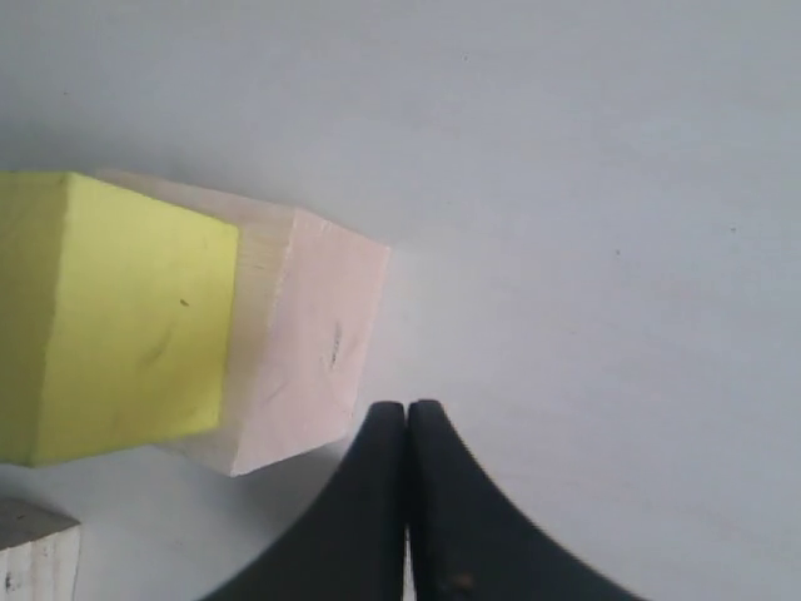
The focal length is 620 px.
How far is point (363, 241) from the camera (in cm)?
22.6
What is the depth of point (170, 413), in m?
0.16
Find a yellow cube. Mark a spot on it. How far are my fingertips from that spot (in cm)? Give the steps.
Where the fingertips would meet: pixel (406, 450), depth ≈ 12.0 cm
Yellow cube: pixel (118, 276), depth ≈ 13.7 cm
Ahead = object depth - fingertip depth = 13.7 - 12.0 = 1.7 cm
Right of the fingertips ≈ -6.3 cm
Down from the fingertips ≈ -3.4 cm
Total distance = √(ahead² + right² + down²) = √(1.7² + (-6.3)² + (-3.4)²) = 7.4 cm
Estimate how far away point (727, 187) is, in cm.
21.3
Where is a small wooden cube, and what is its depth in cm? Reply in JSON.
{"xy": [40, 541], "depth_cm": 26.7}
